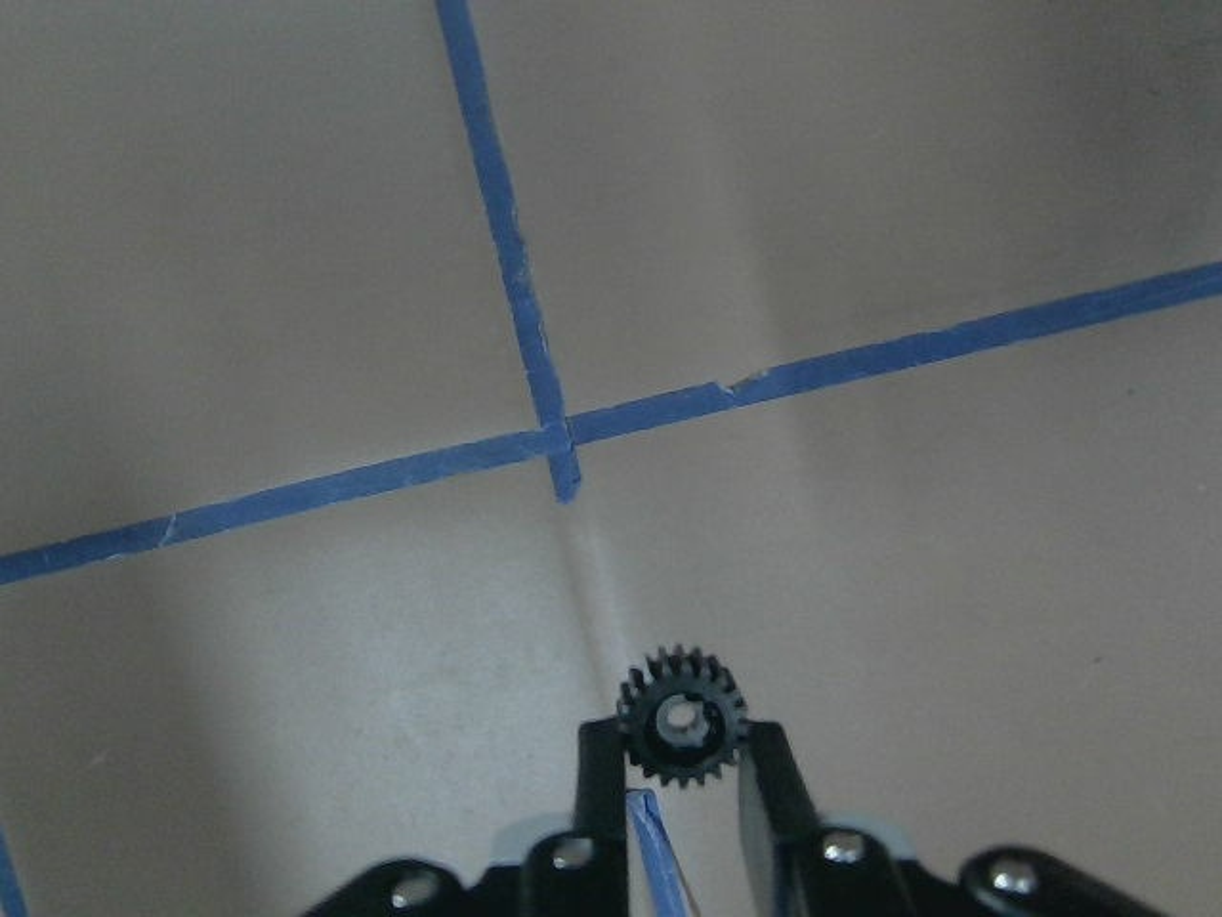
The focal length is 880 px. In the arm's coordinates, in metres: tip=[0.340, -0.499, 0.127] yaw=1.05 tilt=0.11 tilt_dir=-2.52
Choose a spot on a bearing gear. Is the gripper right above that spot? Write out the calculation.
Bearing gear: pixel (684, 725)
Spot straight below the gripper: (682, 784)
Offset right in the image ≈ 0.001 m
Offset up in the image ≈ 0.012 m
Image right, in the arm's axes = (cos(yaw), sin(yaw)) = (cos(1.05), sin(1.05)) = (0.498, 0.867)
Image up, in the arm's axes = (-sin(yaw), cos(yaw)) = (-0.867, 0.498)
Move = offset right * image right + offset up * image up = 0.001 * (0.498, 0.867) + 0.012 * (-0.867, 0.498) = (-0.010, 0.007) m
Goal = tip + move = (0.340, -0.499) + (-0.010, 0.007) = (0.330, -0.492) m
Distance to move = sqrt((-0.010)^2 + 0.007^2) = 0.012 m
Lined up (within 0.02 m)? 0.012 < 0.02, so yes
